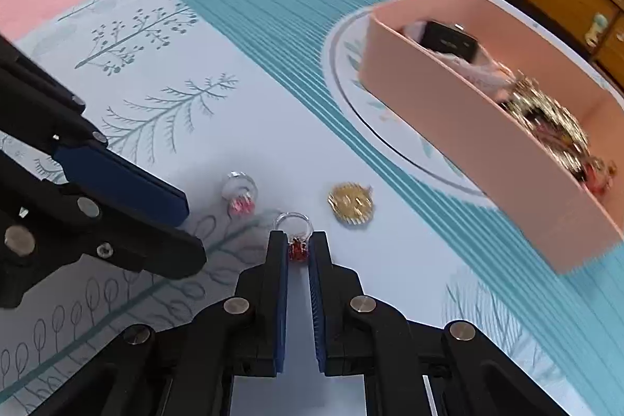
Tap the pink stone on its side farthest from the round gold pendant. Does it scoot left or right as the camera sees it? Right.
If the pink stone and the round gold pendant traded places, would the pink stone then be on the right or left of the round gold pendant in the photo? Right.
